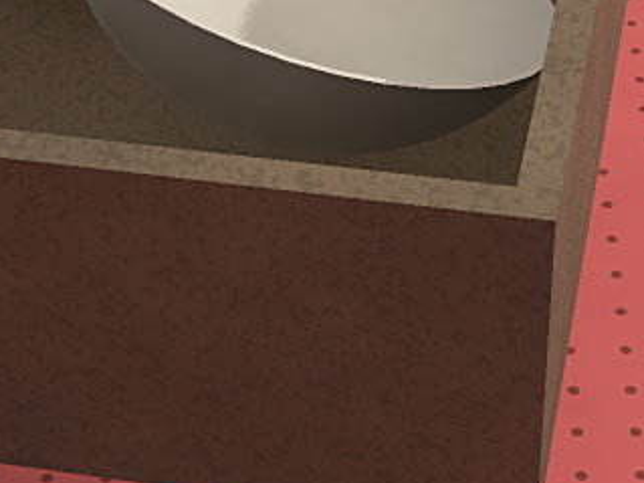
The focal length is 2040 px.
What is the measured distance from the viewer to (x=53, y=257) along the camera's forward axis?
0.548 m

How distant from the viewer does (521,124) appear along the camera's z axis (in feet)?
2.365

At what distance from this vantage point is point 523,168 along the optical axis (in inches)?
20.43

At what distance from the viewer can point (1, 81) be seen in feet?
2.454
